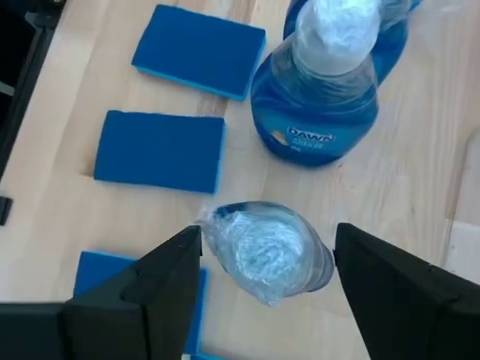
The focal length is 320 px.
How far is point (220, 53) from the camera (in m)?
0.272
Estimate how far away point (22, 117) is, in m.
0.293
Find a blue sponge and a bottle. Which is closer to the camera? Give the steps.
Blue sponge: at (160, 149), depth: about 26.2 cm
Bottle: at (314, 90), depth: about 13.7 cm
Depths: 13.7 < 26.2
Answer: bottle
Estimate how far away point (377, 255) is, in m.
0.079
